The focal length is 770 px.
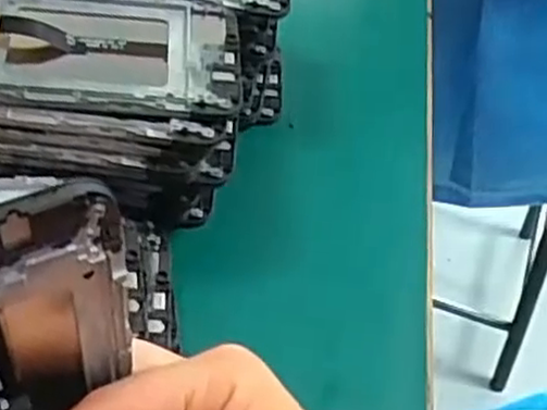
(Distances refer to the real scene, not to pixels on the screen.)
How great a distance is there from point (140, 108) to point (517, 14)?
0.55 meters

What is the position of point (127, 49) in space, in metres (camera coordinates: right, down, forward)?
(-0.065, -0.069, 0.340)

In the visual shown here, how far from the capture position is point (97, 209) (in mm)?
173

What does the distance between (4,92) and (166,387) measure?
0.15m

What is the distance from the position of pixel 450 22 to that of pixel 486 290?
2.586 ft

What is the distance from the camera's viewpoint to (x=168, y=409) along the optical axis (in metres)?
0.22

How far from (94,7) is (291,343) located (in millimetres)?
181

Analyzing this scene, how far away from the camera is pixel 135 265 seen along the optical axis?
0.32 m

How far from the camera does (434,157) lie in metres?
0.89

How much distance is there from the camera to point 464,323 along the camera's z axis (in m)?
1.15

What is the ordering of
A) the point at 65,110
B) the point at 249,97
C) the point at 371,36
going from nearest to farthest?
the point at 65,110, the point at 249,97, the point at 371,36

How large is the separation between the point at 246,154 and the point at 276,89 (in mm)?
58

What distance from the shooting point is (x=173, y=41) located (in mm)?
346

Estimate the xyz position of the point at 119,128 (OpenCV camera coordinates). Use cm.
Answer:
(-6.4, -3.1, 31.5)

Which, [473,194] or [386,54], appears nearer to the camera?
[386,54]

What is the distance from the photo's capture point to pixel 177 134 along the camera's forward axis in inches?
12.58

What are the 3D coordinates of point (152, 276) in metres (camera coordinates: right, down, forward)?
(-0.052, 0.031, 0.330)

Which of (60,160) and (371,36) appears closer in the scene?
(60,160)

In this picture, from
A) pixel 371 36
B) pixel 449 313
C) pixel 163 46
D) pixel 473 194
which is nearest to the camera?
pixel 163 46

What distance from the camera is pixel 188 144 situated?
321 mm

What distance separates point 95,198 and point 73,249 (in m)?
0.02

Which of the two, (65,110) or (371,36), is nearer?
(65,110)

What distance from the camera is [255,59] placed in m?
0.41
